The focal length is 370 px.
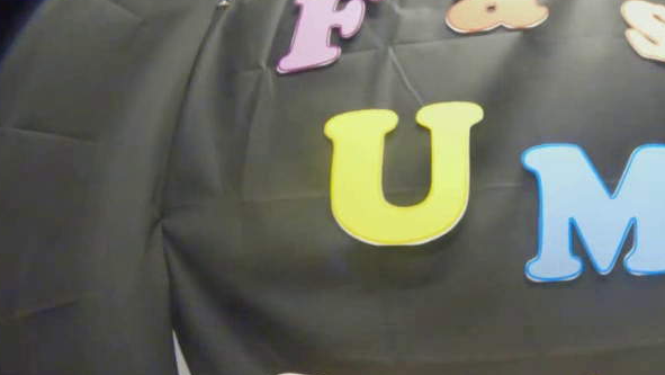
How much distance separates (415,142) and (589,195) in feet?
1.303

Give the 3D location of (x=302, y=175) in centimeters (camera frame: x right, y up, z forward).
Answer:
(-7.3, 3.3, 85.4)

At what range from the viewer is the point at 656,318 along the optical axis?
0.467 metres

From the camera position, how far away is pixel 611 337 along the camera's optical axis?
509mm

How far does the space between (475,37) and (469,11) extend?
12.8 centimetres

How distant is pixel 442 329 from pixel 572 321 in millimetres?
277

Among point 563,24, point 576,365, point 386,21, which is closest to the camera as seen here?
point 576,365

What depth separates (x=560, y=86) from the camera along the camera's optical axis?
67.3 cm

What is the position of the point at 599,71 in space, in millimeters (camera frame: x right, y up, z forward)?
(585, 345, 642)

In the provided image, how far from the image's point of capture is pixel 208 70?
1.116 m

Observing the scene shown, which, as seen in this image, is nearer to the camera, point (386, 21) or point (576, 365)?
point (576, 365)

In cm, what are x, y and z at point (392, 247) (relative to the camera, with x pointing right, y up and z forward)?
(12.2, -14.0, 73.3)

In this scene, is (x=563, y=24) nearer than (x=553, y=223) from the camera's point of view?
No

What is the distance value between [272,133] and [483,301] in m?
0.680

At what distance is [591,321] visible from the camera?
0.536m

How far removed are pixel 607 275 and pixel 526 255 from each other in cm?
18.1

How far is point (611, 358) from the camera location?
0.501 meters

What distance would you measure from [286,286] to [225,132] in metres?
0.501

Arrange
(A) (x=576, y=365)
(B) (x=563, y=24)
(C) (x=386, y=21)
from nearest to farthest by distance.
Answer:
(A) (x=576, y=365) → (B) (x=563, y=24) → (C) (x=386, y=21)

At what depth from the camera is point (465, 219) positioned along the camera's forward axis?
683 mm

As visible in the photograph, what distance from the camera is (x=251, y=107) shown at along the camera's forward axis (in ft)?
3.234

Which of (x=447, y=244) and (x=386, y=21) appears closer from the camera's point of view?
(x=447, y=244)

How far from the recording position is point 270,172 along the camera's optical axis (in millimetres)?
893
